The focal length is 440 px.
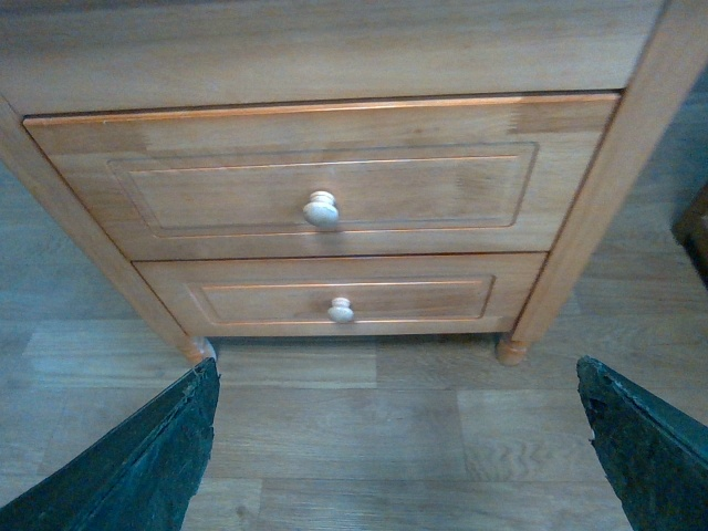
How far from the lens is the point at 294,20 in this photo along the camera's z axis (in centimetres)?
22.1

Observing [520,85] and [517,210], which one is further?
[517,210]

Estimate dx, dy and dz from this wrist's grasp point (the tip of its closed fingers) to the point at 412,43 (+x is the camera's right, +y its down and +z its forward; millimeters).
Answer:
(22, -142, 129)

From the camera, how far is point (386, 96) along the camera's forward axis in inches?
10.17

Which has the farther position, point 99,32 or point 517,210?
point 517,210

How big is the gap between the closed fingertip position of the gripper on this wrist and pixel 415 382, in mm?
494

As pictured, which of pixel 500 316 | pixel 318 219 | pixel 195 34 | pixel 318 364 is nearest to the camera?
pixel 195 34

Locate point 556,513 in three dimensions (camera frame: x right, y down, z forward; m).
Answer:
(0.220, 0.265, 0.475)

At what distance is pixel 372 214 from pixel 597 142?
6.19 inches

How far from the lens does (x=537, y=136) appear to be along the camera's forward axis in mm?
275

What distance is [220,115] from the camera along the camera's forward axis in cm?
26.8

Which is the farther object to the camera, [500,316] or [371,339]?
[371,339]

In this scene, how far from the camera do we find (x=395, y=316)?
46.7 centimetres

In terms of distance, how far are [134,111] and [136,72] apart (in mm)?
31

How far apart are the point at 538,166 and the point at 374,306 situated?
21.5cm

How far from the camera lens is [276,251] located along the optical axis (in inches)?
14.77

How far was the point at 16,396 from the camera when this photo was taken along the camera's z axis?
0.60 metres

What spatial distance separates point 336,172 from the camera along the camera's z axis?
30.1 centimetres

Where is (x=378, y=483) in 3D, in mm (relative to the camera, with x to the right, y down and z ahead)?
(28, 246, 504)

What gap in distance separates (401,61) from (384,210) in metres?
0.12

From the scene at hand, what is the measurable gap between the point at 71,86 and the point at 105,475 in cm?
27.0

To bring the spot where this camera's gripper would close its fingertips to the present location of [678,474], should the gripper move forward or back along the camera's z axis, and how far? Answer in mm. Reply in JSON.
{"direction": "back", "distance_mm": 29}

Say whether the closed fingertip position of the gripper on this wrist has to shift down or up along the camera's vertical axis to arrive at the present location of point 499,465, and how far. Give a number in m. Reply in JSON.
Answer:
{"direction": "down", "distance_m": 0.203}

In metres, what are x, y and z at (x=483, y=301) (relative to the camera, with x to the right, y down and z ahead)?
(0.129, 0.031, 0.441)

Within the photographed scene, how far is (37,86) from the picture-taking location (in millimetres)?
257

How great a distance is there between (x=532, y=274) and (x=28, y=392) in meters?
0.67

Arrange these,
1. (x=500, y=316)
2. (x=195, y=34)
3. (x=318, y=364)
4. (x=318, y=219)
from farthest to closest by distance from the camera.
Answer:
(x=318, y=364), (x=500, y=316), (x=318, y=219), (x=195, y=34)
